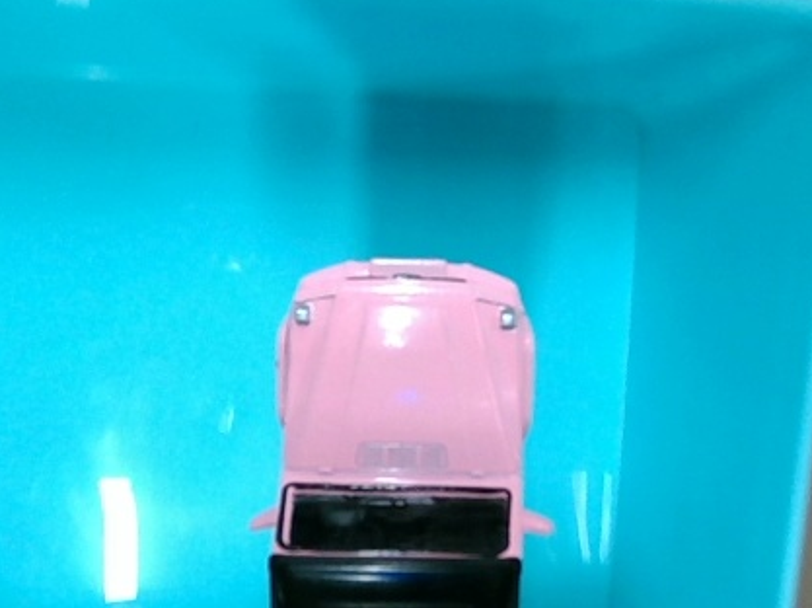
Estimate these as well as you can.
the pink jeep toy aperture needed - 2.0 in
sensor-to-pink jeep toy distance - 5.9 in
